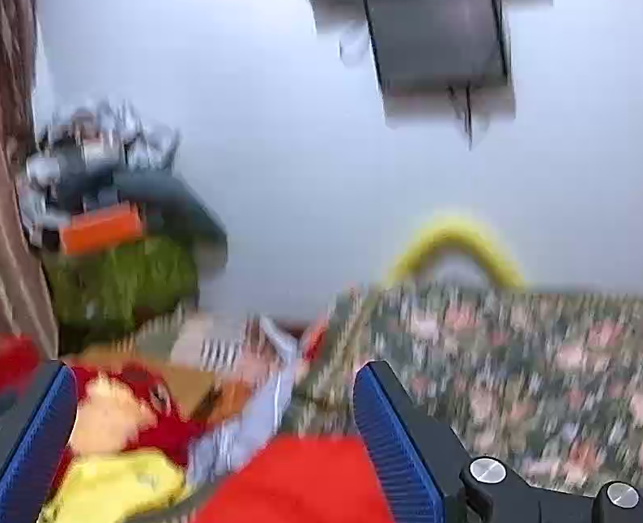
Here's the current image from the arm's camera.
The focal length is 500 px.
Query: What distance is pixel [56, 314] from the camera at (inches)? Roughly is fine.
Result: 69
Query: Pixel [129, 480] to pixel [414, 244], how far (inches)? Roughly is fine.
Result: 49
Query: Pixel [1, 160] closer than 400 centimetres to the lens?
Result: yes
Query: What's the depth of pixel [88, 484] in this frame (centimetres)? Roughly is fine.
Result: 59
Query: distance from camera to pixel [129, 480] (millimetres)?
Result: 593
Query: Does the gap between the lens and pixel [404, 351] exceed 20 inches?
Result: yes
